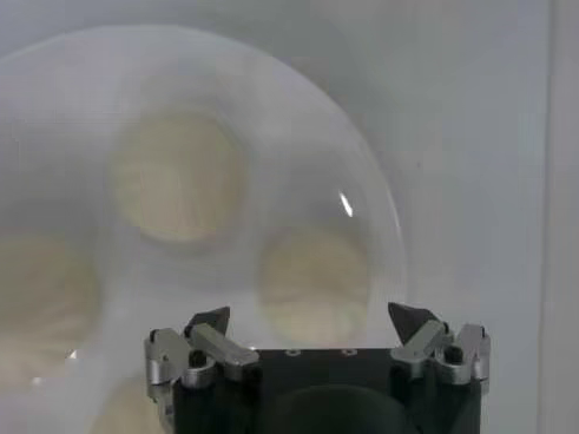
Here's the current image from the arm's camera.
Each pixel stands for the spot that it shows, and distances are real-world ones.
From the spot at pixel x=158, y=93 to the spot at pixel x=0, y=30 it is 9.3 cm.
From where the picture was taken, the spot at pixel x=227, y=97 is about 24.8 cm away.
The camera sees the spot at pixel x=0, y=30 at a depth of 22.5 cm.
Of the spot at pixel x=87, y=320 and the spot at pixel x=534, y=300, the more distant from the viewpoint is the spot at pixel x=534, y=300.
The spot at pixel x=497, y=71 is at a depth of 34.3 cm.
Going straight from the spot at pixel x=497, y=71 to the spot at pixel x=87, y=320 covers 37.8 cm.
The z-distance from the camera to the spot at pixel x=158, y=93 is 23.7 cm.
